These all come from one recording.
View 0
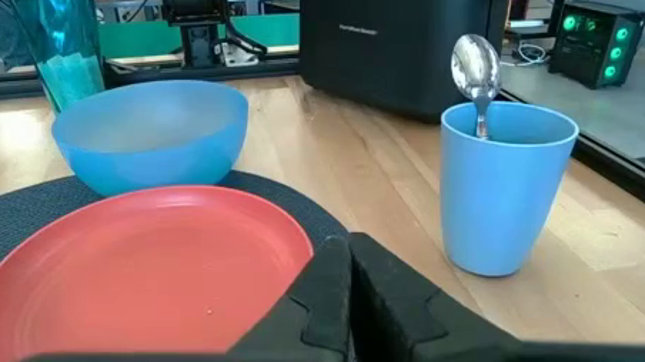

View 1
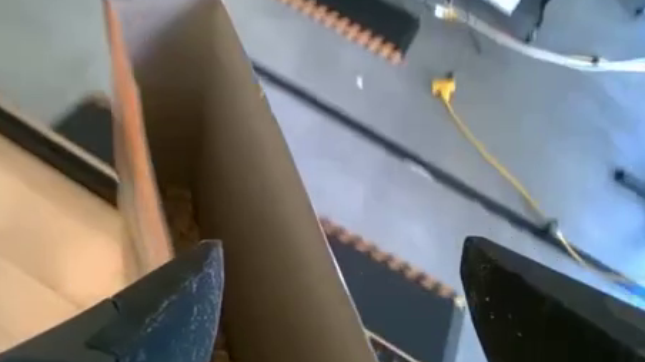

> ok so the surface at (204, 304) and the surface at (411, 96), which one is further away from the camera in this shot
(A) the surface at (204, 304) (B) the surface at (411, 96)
B
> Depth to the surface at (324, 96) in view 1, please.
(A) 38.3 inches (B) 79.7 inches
B
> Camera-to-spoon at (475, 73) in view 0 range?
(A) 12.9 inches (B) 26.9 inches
A
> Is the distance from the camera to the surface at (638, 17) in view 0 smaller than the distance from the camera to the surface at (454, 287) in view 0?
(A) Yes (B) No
B
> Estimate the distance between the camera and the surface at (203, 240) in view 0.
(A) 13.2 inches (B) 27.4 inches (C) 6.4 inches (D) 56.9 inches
A
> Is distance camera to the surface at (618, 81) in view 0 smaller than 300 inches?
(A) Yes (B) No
A
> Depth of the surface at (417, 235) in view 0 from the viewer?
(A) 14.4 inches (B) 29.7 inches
A
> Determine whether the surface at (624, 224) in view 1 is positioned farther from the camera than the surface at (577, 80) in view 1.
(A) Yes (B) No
B
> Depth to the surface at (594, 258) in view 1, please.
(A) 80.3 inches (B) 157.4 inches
A
